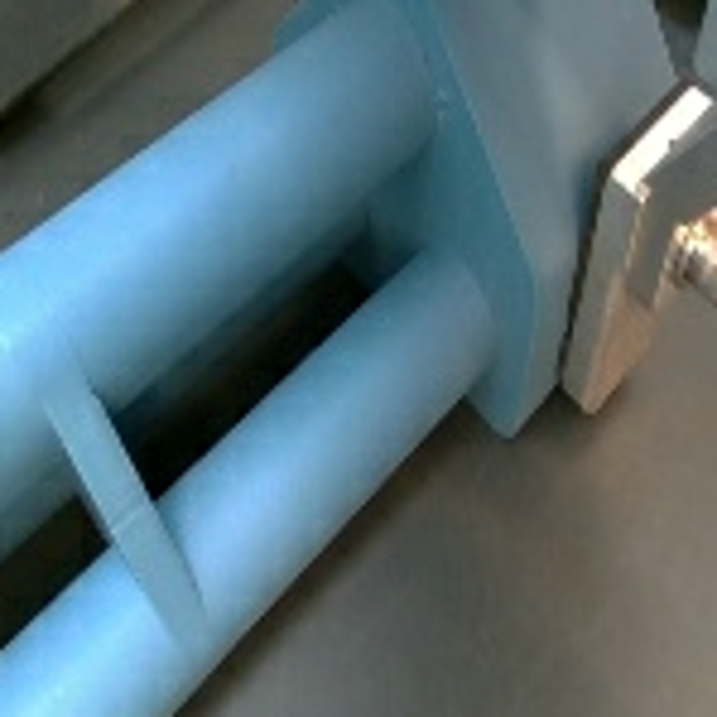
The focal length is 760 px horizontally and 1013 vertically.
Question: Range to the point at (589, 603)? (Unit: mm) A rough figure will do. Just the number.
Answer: 119

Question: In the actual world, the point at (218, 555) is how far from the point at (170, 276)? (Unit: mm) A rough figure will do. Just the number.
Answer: 30

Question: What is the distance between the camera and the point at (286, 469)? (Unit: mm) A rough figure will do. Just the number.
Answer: 112

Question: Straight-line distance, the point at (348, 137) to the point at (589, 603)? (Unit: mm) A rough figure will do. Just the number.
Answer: 67

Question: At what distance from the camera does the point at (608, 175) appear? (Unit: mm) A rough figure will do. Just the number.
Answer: 110

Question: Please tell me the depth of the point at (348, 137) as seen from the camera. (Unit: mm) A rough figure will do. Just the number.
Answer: 111

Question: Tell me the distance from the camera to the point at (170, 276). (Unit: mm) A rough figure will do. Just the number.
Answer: 99

